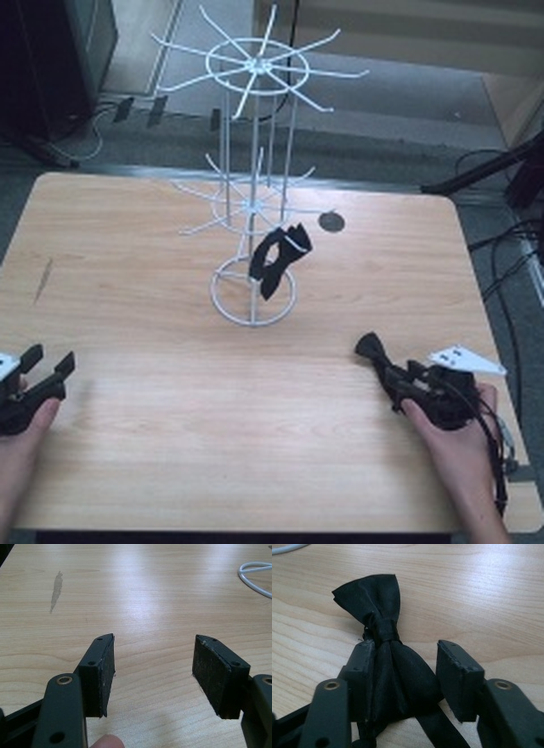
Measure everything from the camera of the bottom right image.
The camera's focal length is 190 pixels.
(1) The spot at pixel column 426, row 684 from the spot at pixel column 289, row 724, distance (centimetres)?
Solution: 5.9 cm
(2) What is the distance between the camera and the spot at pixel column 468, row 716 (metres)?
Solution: 0.076 m
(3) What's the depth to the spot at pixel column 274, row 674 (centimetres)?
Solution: 11.9 cm
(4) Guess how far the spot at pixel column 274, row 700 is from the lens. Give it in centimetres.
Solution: 11.0 cm
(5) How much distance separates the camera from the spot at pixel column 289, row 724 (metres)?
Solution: 0.058 m
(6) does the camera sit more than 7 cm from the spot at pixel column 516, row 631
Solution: Yes
